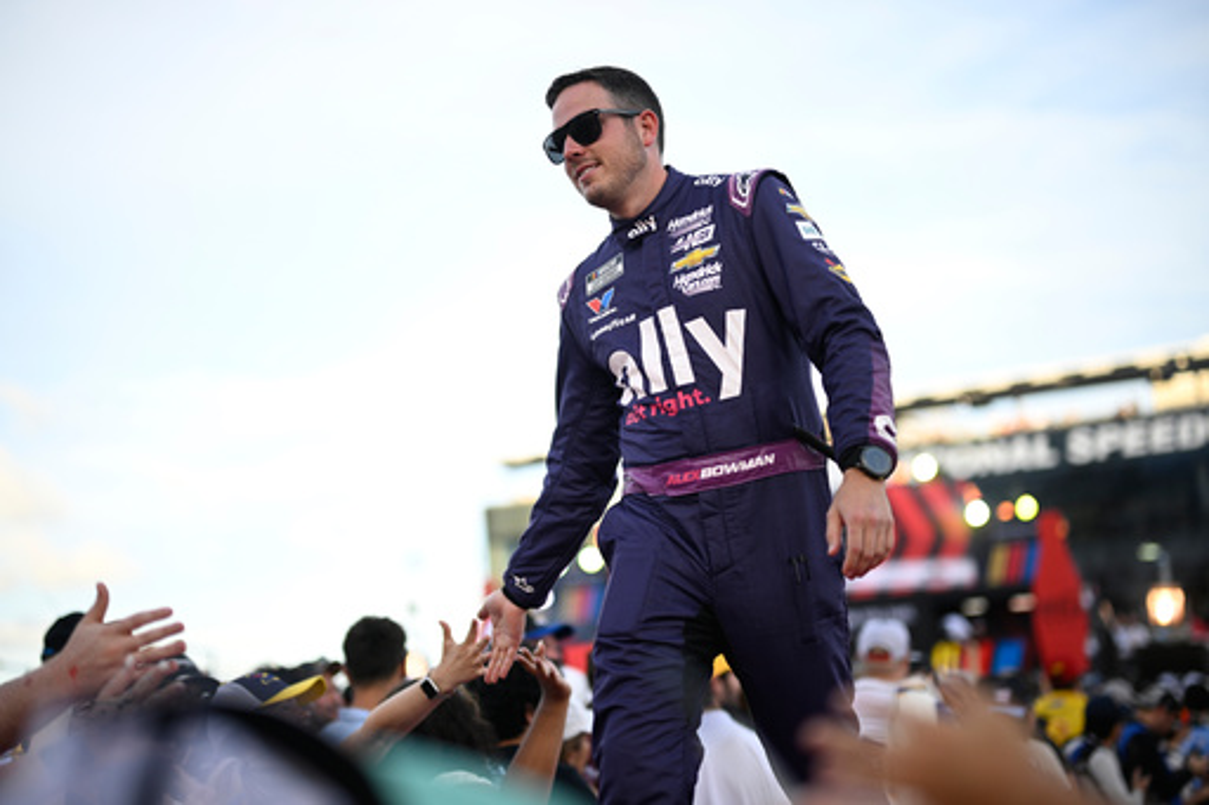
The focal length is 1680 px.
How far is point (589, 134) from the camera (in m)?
2.795
